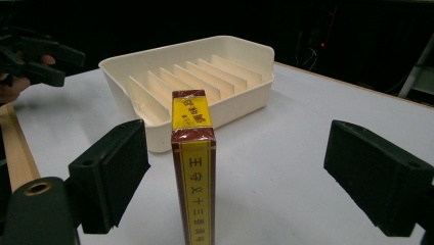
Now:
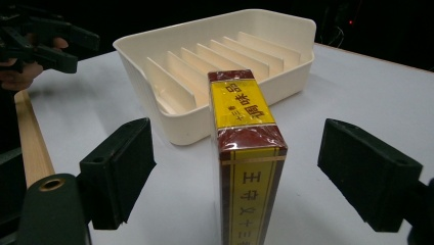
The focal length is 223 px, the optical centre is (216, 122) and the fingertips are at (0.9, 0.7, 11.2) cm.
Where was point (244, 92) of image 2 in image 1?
[195, 105]
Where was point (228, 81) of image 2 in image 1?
[185, 97]
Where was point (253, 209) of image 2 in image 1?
[201, 189]
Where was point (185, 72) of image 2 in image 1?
[162, 90]
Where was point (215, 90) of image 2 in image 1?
[175, 104]
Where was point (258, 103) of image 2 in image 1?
[203, 113]
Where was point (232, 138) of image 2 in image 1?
[180, 135]
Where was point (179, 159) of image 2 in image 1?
[155, 165]
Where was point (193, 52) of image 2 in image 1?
[171, 72]
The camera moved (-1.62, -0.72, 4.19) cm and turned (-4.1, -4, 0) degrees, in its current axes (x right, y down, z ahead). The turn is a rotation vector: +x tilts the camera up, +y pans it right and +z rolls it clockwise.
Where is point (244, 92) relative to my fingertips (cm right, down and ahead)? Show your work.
In image 1: (195, 105)
Lens distortion: small
Without the rotation = (195, 105) rotated by (4.1, 4, 0) degrees = (211, 89)
Shift in x = 211 - 244 = -33 px
Pixels from centre = 211 - 216 = -5 px
Depth = (focal length * move right - pixels from centre * move ahead) / shift = (223 * (-1.62) - (-5) * 4.19) / (-33) = (-361.26 - (-20.95)) / (-33) = -340.31 / (-33) = 10.3 cm
Right of the camera = (x - centre x) * depth / focal length = (244 - 216) * 10.3 / 223 = 1.3 cm
Down from the camera = (y - centre y) * depth / focal length = (92 - 122) * 10.3 / 223 = -1.4 cm
From the fingertips = (right, down, depth) - fingertips = (1.3, -1.4, 10.3) - (0.9, 0.7, 11.2) = (0.4, -2.1, -0.9) cm
Between the fingers? no
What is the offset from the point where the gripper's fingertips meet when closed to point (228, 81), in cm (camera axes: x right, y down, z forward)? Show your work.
In image 1: (185, 97)
Lens distortion: small
Without the rotation = (185, 97) rotated by (4.1, 4, 0) degrees = (201, 81)
Shift in x = 201 - 228 = -27 px
Pixels from centre = 201 - 216 = -15 px
Depth = (focal length * move right - pixels from centre * move ahead) / shift = (223 * (-1.62) - (-15) * 4.19) / (-27) = (-361.26 - (-62.85)) / (-27) = -298.41 / (-27) = 11.1 cm
Right of the camera = (x - centre x) * depth / focal length = (228 - 216) * 11.1 / 223 = 0.6 cm
Down from the camera = (y - centre y) * depth / focal length = (81 - 122) * 11.1 / 223 = -2.0 cm
From the fingertips = (right, down, depth) - fingertips = (0.6, -2.0, 11.1) - (0.9, 0.7, 11.2) = (-0.3, -2.7, -0.1) cm
Between the fingers? no
